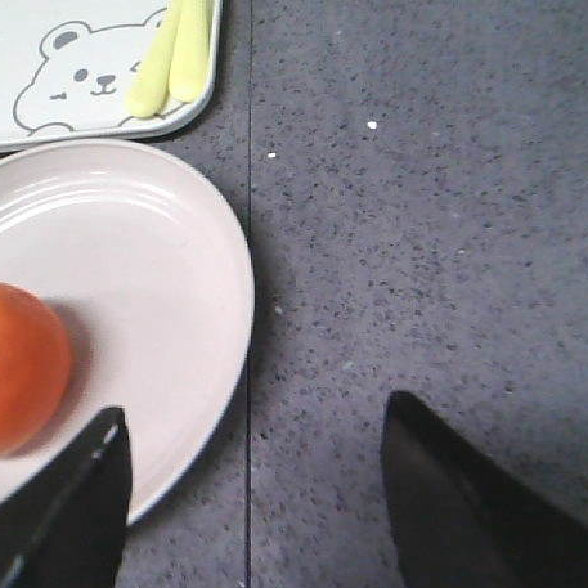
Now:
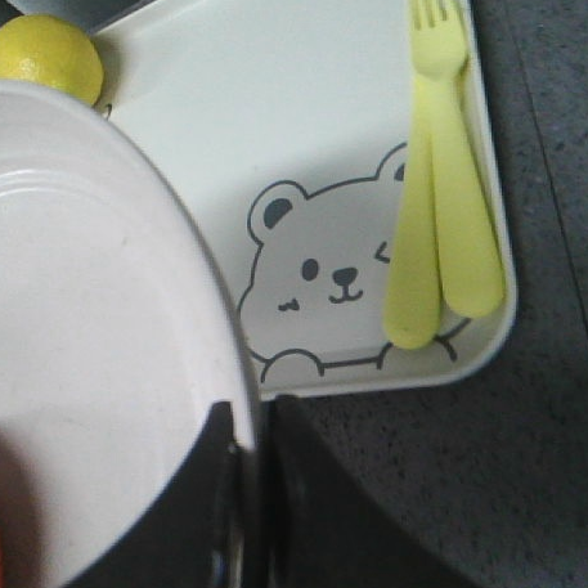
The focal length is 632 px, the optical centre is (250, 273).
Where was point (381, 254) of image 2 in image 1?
[135, 68]
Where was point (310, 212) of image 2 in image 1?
[91, 42]
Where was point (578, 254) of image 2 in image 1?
[256, 76]
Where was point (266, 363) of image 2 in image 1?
[31, 131]
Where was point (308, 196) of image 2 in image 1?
[91, 31]
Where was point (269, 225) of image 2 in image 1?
[57, 47]
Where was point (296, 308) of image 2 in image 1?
[64, 98]
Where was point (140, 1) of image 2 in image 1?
out of view
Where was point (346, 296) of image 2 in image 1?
[103, 91]
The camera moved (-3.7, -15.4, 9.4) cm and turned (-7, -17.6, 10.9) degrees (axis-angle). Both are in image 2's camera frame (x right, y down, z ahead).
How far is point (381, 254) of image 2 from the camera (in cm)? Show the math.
In image 1: (135, 68)
Lens distortion: small
Without the rotation = (135, 68) rotated by (7, 17.6, -10.9) degrees = (284, -9)
Shift in y = -9 - 254 = -263 px
Pixels from centre = -9 - 273 = -282 px
Depth = (focal length * move down - pixels from centre * move ahead) / shift = (632 * (-15.4) - (-282) * 9.4) / (-263) = (-9732.8 - (-2650.8)) / (-263) = -7082 / (-263) = 26.9 cm
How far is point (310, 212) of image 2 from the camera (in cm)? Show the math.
In image 1: (91, 42)
Lens distortion: small
Without the rotation = (91, 42) rotated by (7, 17.6, -10.9) degrees = (236, -22)
Shift in y = -22 - 212 = -234 px
Pixels from centre = -22 - 273 = -295 px
Depth = (focal length * move down - pixels from centre * move ahead) / shift = (632 * (-15.4) - (-295) * 9.4) / (-234) = (-9732.8 - (-2773)) / (-234) = -6959.8 / (-234) = 29.7 cm
